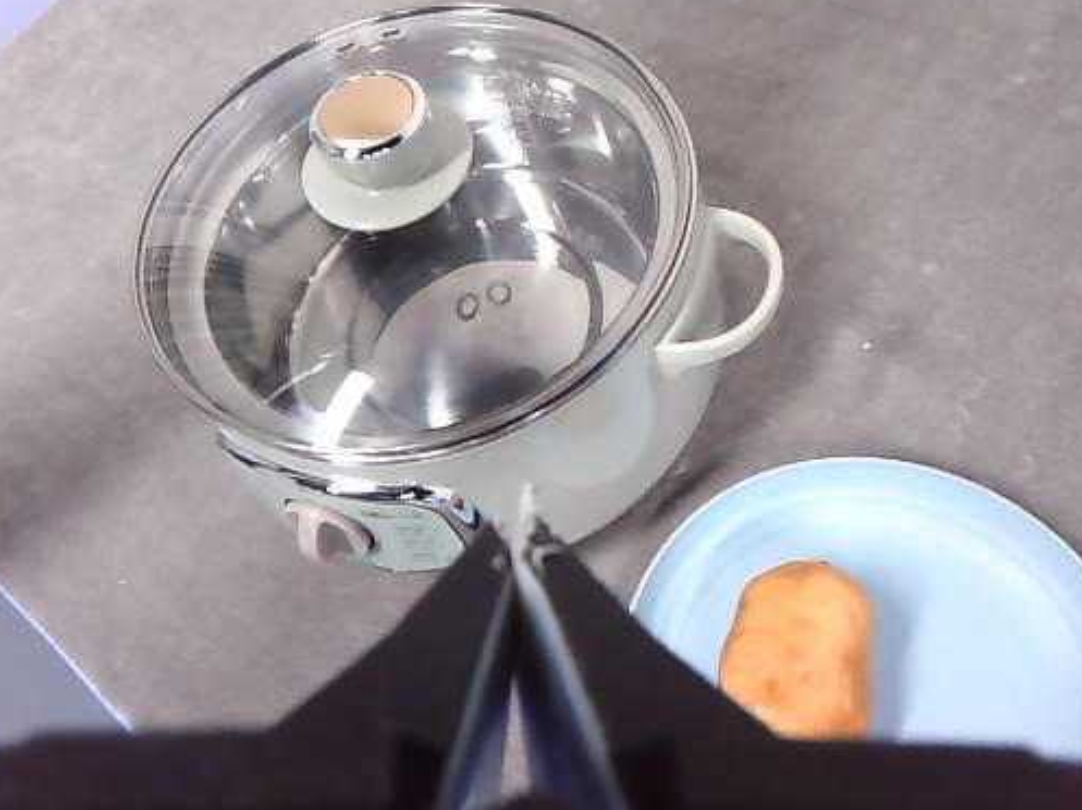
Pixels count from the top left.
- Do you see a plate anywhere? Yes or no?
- Yes.
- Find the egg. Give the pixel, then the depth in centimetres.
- I don't see an egg.
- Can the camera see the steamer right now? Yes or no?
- Yes.
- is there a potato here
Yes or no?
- Yes.
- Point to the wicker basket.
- This image doesn't seem to have a wicker basket in it.
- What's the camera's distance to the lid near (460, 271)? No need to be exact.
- In camera coordinates, the lid near (460, 271) has a depth of 53 centimeters.
